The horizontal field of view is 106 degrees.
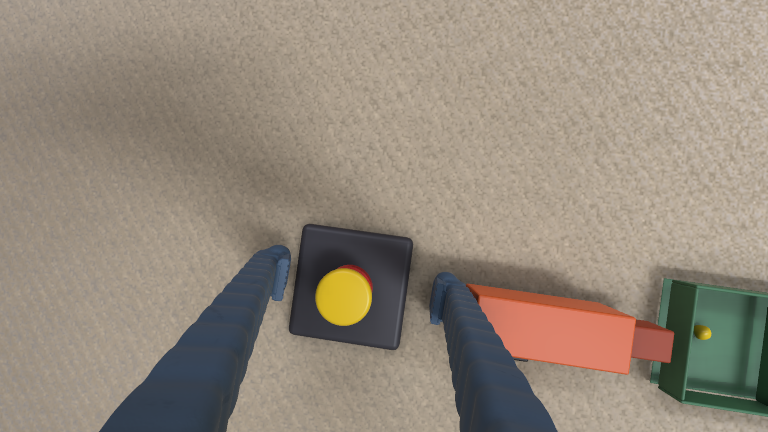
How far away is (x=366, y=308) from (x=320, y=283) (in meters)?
0.047

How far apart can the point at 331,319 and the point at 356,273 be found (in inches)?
1.85

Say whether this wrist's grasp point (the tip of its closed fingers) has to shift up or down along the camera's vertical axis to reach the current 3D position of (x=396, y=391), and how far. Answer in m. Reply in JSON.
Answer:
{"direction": "down", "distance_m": 0.120}

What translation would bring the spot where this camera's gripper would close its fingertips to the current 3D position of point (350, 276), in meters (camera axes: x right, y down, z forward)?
(-0.007, -0.013, -0.034)

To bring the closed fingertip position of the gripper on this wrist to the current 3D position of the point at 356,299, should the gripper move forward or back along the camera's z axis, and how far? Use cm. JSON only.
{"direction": "back", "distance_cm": 3.4}

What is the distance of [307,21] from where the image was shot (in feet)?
1.039

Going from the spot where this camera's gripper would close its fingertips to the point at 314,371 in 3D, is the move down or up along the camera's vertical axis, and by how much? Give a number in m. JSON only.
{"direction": "down", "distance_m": 0.100}

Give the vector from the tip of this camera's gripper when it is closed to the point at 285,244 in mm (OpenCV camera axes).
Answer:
(-84, -37, 21)

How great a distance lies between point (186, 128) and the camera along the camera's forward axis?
0.321 meters

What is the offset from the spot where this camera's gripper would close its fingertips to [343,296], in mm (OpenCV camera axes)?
(-14, 5, -34)

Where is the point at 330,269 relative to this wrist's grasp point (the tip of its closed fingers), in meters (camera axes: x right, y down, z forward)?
(-0.033, -0.012, 0.007)

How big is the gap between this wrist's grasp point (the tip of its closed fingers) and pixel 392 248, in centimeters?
4.7

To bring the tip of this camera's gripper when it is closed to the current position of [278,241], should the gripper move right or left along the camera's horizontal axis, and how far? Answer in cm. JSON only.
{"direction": "left", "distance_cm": 9.2}

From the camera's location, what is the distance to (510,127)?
30.7 centimetres

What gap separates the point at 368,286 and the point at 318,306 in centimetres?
4.9

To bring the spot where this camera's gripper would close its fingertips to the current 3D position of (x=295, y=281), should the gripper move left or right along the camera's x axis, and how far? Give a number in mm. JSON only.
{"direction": "left", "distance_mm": 71}

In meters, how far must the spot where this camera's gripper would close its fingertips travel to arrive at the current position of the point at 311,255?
0.060

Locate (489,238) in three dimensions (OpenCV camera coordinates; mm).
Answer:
(112, 24, 307)

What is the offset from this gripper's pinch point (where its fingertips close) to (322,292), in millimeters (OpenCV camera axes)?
(-33, 2, -33)

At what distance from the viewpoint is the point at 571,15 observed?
30.6 centimetres
